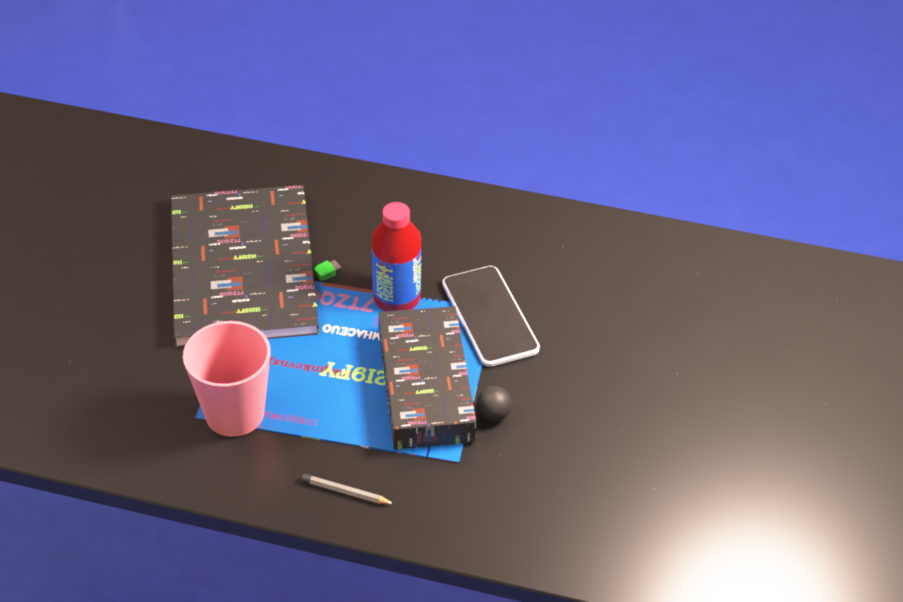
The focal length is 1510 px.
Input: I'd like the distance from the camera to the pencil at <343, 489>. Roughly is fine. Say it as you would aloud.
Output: One hundred fifty-nine centimetres
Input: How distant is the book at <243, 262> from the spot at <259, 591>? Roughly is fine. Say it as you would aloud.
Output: Seventy-one centimetres
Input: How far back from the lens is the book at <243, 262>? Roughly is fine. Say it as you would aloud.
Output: One hundred eighty-one centimetres
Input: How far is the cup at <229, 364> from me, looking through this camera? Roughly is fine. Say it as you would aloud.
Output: One hundred sixty-six centimetres
